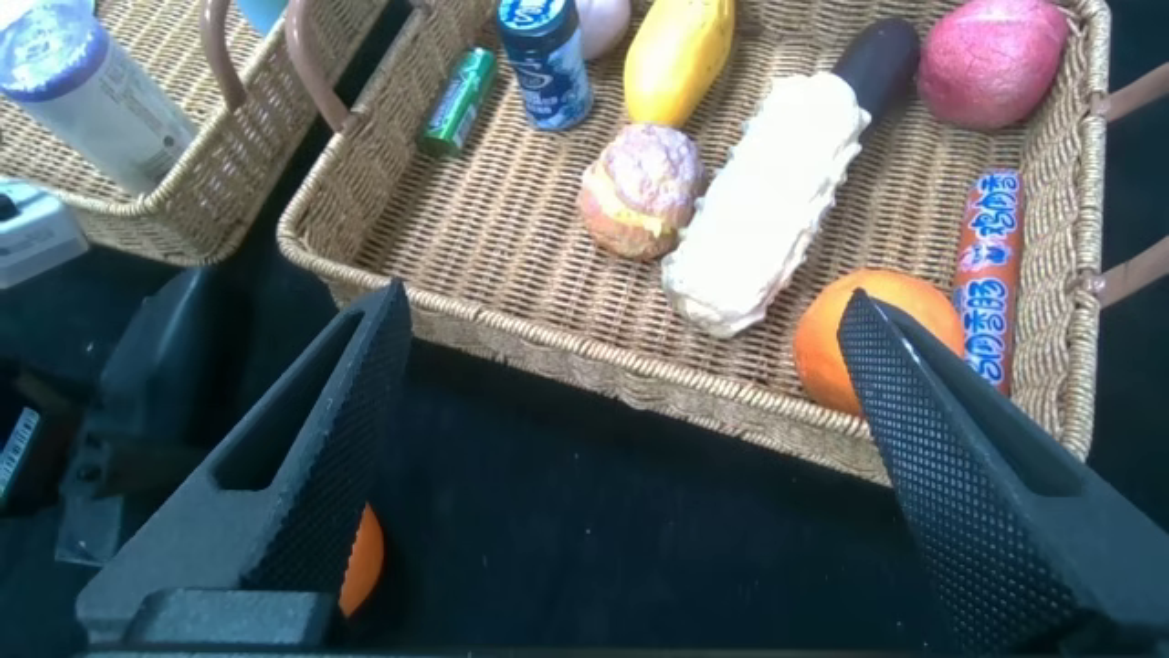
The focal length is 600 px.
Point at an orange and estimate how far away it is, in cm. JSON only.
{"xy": [368, 556], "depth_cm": 29.1}
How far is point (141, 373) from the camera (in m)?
0.335
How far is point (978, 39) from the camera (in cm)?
33.8
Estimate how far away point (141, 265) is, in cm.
41.1
